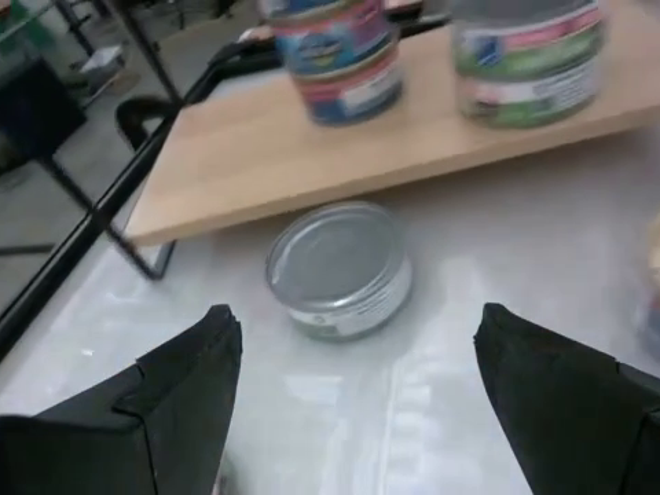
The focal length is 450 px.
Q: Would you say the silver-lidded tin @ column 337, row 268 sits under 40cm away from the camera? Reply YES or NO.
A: YES
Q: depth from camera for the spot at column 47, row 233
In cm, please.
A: Roughly 220.8cm
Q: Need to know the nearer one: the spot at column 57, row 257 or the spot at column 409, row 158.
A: The spot at column 409, row 158
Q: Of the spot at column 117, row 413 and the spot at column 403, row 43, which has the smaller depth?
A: The spot at column 117, row 413
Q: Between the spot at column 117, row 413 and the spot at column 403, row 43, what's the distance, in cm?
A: Roughly 42.2cm
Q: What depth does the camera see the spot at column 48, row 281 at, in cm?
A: Roughly 38.1cm
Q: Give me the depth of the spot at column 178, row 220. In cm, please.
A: Roughly 31.3cm
